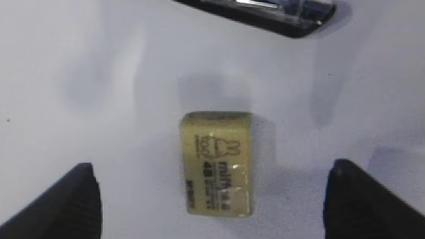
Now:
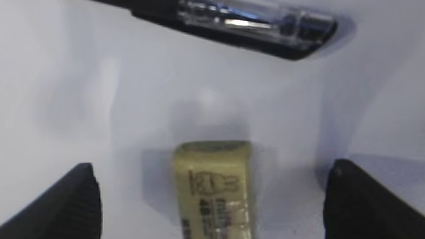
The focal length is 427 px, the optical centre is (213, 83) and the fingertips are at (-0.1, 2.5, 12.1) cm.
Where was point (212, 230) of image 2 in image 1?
[213, 191]
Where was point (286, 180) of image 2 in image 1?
[283, 150]
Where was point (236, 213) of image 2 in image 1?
[236, 175]
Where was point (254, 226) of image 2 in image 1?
[252, 189]
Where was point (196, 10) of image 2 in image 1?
out of view
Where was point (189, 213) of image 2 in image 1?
[193, 174]
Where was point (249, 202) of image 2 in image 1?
[248, 166]
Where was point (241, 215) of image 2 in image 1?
[241, 177]
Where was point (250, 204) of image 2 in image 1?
[249, 168]
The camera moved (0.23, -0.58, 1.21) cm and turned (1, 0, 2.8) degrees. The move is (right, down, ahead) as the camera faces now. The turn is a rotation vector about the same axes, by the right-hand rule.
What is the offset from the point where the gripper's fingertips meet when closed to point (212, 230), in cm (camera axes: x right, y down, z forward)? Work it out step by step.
In image 1: (213, 191)
Lens distortion: small
Corrected for the turn = (213, 191) rotated by (-1, 0, -2.8) degrees = (218, 199)
Disparity in y = 199 - 230 = -31 px
Pixels from centre = 199 - 83 = 116 px
Depth = (focal length × move down - pixels from centre × move ahead) / disparity = (427 × (-0.58) - 116 × 1.21) / (-31) = (-247.66 - 140.36) / (-31) = -388.02 / (-31) = 12.5 cm
Right of the camera = (x - centre x) × depth / focal length = (212 - 213) × 12.5 / 427 = 0.0 cm
Down from the camera = (y - centre y) × depth / focal length = (230 - 83) × 12.5 / 427 = 4.3 cm
From the fingertips = (right, down, depth) - fingertips = (0.0, 4.3, 12.5) - (-0.1, 2.5, 12.1) = (0.1, 1.8, 0.4) cm
If I closed now, would that point be between the fingertips? maybe
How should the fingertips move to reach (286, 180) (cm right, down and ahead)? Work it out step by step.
In image 1: (283, 150)
Lens distortion: small
Corrected for the turn = (283, 150) rotated by (-1, 0, -2.8) degrees = (287, 154)
Disparity in y = 154 - 180 = -26 px
Pixels from centre = 154 - 83 = 71 px
Depth = (focal length × move down - pixels from centre × move ahead) / disparity = (427 × (-0.58) - 71 × 1.21) / (-26) = (-247.66 - 85.91) / (-26) = -333.57 / (-26) = 12.8 cm
Right of the camera = (x - centre x) × depth / focal length = (286 - 213) × 12.8 / 427 = 2.2 cm
Down from the camera = (y - centre y) × depth / focal length = (180 - 83) × 12.8 / 427 = 2.9 cm
From the fingertips = (right, down, depth) - fingertips = (2.2, 2.9, 12.8) - (-0.1, 2.5, 12.1) = (2.3, 0.4, 0.7) cm
If I closed now, would that point be between the fingertips? maybe
